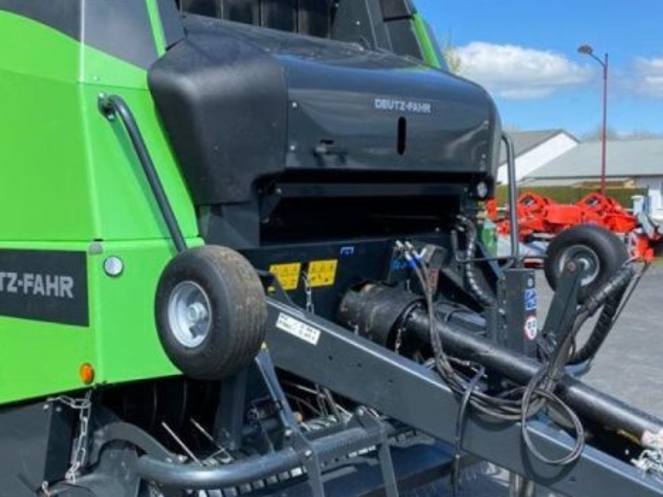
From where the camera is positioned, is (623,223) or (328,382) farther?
(623,223)

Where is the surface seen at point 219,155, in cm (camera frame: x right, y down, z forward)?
(-37, -31, 324)

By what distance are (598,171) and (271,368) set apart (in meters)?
54.5

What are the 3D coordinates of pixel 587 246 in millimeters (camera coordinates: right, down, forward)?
(1044, -7, 4113)

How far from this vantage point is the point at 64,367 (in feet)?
10.1

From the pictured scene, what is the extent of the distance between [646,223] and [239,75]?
55.9 ft

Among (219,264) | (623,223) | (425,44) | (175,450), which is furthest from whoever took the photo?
(623,223)

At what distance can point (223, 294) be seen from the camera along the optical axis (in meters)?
2.76

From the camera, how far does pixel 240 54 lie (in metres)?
3.29

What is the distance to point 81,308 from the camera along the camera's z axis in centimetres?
303

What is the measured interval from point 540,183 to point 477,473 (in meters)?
53.6

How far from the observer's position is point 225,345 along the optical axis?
2.78 m

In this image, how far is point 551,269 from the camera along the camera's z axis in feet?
14.0

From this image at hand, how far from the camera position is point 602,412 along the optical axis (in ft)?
10.3

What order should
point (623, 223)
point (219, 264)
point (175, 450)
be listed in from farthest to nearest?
point (623, 223) → point (175, 450) → point (219, 264)

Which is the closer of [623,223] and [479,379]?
[479,379]

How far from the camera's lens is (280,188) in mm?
3401

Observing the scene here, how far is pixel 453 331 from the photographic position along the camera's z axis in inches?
134

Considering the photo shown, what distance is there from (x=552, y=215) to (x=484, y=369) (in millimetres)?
16837

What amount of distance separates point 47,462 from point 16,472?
0.21 meters

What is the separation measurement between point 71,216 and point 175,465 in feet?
2.80

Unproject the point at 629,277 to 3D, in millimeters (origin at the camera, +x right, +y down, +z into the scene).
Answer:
(897, 89, 3033)

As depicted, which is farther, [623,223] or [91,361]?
[623,223]
